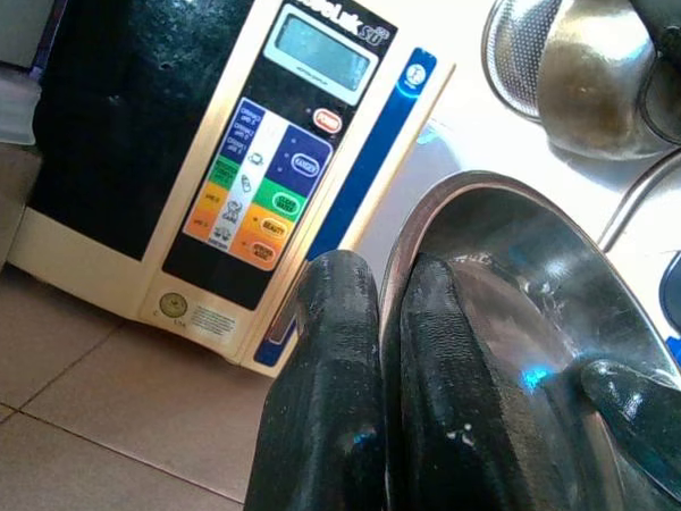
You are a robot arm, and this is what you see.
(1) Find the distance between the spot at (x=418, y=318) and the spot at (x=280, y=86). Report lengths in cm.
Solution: About 25.8 centimeters apart.
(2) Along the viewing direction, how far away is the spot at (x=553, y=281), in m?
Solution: 0.189 meters, roughly.
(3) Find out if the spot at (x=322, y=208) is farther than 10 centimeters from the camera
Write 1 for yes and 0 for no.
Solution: 1
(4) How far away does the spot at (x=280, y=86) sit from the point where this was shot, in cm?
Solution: Estimated at 29.9 centimeters.
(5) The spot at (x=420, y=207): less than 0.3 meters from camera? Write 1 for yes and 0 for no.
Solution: 1
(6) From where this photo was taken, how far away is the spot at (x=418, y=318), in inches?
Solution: That's 3.0 inches.
